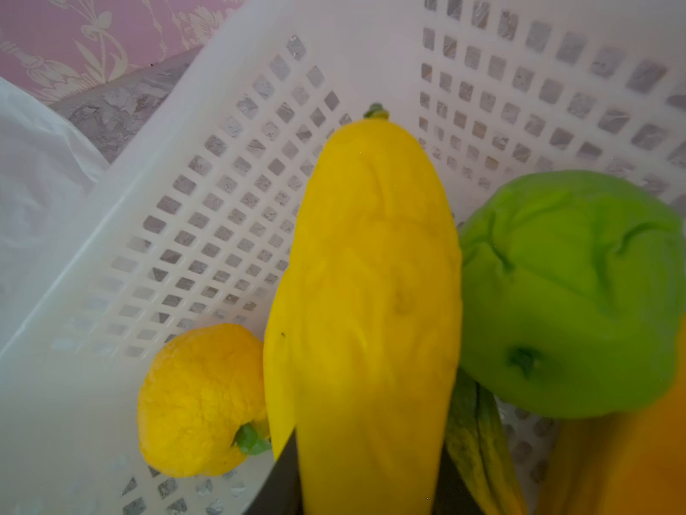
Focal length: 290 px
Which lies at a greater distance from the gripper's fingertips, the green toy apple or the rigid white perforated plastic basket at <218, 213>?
rigid white perforated plastic basket
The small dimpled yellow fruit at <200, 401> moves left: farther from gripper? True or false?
True.
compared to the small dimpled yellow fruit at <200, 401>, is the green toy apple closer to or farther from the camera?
closer
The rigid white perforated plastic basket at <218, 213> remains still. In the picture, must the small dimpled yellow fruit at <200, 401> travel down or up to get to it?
up
